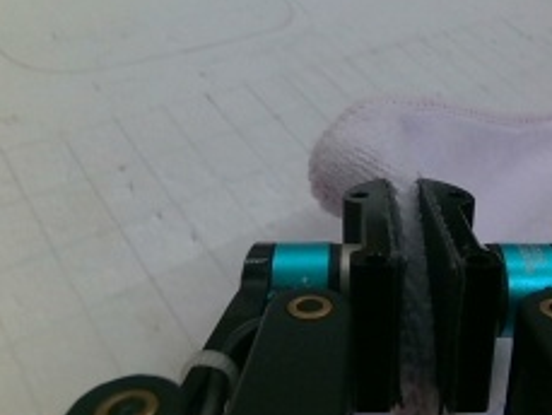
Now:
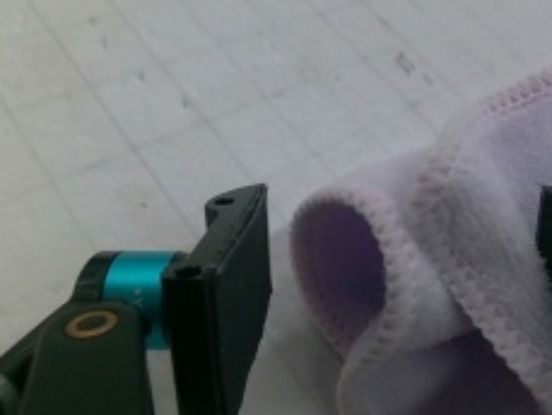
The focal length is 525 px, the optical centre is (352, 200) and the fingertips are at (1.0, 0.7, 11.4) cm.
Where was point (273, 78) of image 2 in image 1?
[267, 211]
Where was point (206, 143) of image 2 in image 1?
[209, 272]
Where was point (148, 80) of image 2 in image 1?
[164, 218]
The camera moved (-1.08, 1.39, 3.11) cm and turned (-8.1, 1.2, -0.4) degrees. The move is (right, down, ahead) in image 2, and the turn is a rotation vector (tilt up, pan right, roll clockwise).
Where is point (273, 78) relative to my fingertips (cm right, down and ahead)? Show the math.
Match in image 1: (267, 211)
Lens distortion: small
With the camera's turn undone = (267, 211) rotated by (8.1, -1.2, 0.4) degrees = (255, 136)
Parallax in y = 136 − 78 = 58 px
Pixels from centre = 136 − 200 = -64 px
Depth = (focal length × move down − pixels from centre × move ahead) ÷ parallax = (525 × 1.39 − (-64) × 3.11) ÷ 58 = (729.75 − (-199.04)) ÷ 58 = 928.79 ÷ 58 = 16.0 cm
Right of the camera = (x − centre x) × depth ÷ focal length = (273 − 352) × 16.0 ÷ 525 = -2.4 cm
Down from the camera = (y − centre y) × depth ÷ focal length = (78 − 200) × 16.0 ÷ 525 = -3.7 cm
From the fingertips = (right, down, depth) − fingertips = (-2.4, -3.7, 16.0) − (1.0, 0.7, 11.4) = (-3.4, -4.4, 4.6) cm
Between the fingers? no
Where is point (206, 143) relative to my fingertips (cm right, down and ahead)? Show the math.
Match in image 1: (209, 272)
Lens distortion: small
With the camera's turn undone = (209, 272) rotated by (8.1, -1.2, 0.4) degrees = (198, 197)
Parallax in y = 197 − 143 = 54 px
Pixels from centre = 197 − 200 = -3 px
Depth = (focal length × move down − pixels from centre × move ahead) ÷ parallax = (525 × 1.39 − (-3) × 3.11) ÷ 54 = (729.75 − (-9.33)) ÷ 54 = 739.08 ÷ 54 = 13.7 cm
Right of the camera = (x − centre x) × depth ÷ focal length = (206 − 352) × 13.7 ÷ 525 = -3.8 cm
Down from the camera = (y − centre y) × depth ÷ focal length = (143 − 200) × 13.7 ÷ 525 = -1.5 cm
From the fingertips = (right, down, depth) − fingertips = (-3.8, -1.5, 13.7) − (1.0, 0.7, 11.4) = (-4.8, -2.2, 2.3) cm
Between the fingers? no
